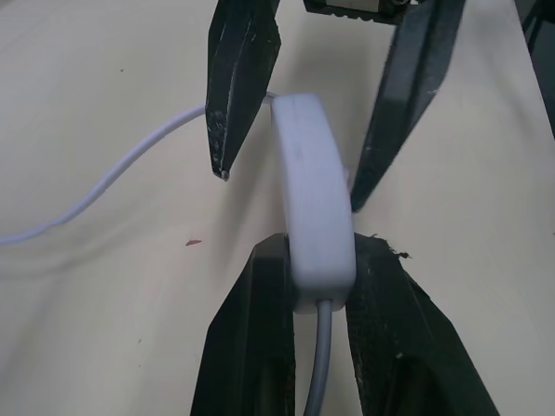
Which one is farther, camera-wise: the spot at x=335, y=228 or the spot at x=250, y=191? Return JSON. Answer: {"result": "spot at x=250, y=191"}
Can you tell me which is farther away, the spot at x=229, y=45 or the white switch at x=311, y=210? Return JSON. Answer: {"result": "spot at x=229, y=45"}
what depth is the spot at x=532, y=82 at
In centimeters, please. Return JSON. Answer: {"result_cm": 21.4}
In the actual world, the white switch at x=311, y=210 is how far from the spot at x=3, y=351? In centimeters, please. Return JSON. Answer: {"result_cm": 14.5}
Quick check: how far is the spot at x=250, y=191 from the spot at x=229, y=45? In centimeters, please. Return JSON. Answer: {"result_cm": 8.7}
